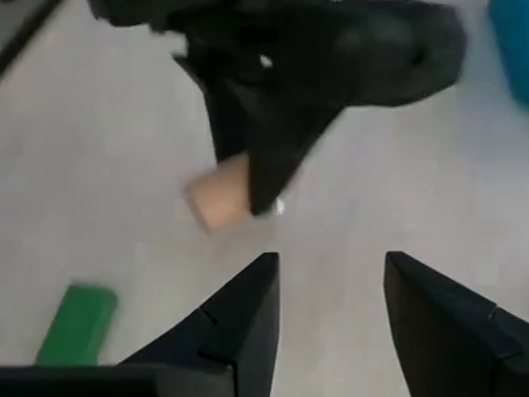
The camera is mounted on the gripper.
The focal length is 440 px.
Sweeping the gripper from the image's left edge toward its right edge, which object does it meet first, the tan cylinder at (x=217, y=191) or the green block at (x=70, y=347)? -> The green block
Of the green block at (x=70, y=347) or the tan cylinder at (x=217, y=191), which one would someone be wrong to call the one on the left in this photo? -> The tan cylinder
